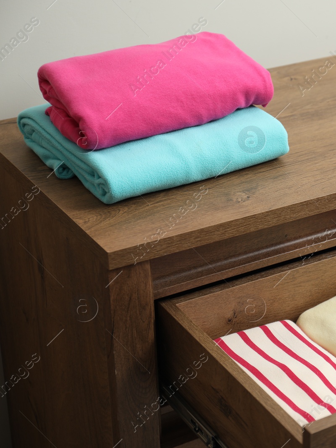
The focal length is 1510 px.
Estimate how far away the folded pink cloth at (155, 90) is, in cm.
195.5
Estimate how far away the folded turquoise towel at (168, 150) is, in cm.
194.2
